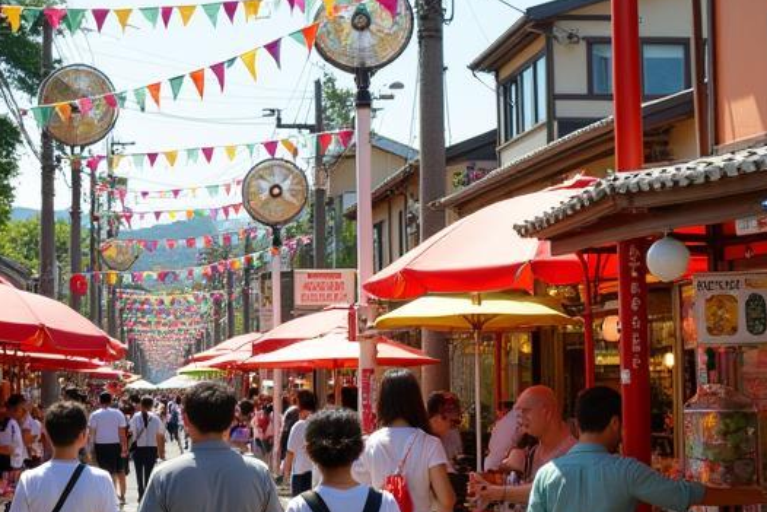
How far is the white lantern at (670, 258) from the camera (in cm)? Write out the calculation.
Edges: (668, 234), (668, 283)
True size ≈ 27.9 cm
Size in the image = 283 - 234 = 49 px
Focal length ≈ 1430 px
Distance from the camera = focal length · true size / size in the image = 1430 · 27.9 / 49 = 814.2 cm
